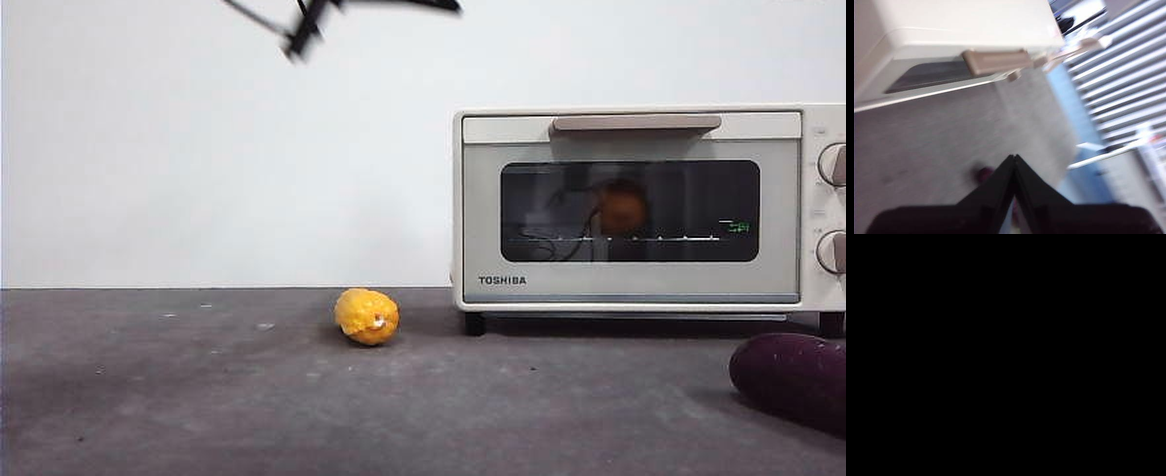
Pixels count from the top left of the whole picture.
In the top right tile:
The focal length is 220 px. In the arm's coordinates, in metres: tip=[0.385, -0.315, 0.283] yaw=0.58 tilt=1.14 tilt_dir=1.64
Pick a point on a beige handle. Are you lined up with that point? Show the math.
Beige handle: at (998, 60)
Spot straight below the gripper: (862, 217)
Error right in the image ≈ 0.040 m
Error up in the image ≈ 0.163 m
Image right, in the arm's axes = (cos(yaw), sin(yaw)) = (cos(0.58), sin(0.58)) = (0.836, 0.548)
Image up, in the arm's axes = (-sin(yaw), cos(yaw)) = (-0.548, 0.836)
Move = error right · image right + error up · image up = 0.040 · (0.836, 0.548) + 0.163 · (-0.548, 0.836) = (-0.056, 0.158) m
Target = tip + move = (0.385, -0.315) + (-0.056, 0.158) = (0.329, -0.157) m
Distance to move = √((-0.056)² + 0.158²) = 0.168 m
Lined up (within 0.02 m)? 0.168 ≥ 0.02, so no
